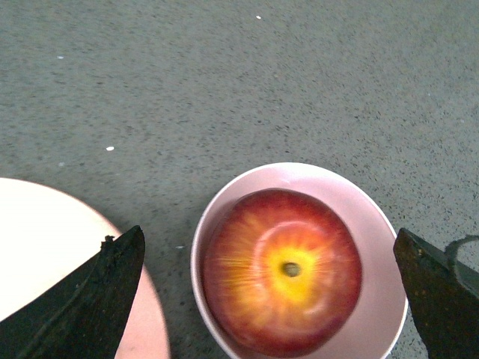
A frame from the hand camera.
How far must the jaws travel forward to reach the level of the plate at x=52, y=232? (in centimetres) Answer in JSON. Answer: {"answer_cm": 5}
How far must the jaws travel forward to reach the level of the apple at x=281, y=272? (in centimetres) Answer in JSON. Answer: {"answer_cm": 1}
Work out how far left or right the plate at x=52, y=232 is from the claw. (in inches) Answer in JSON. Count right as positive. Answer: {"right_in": -5}
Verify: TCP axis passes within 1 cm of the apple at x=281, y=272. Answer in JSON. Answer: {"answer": false}
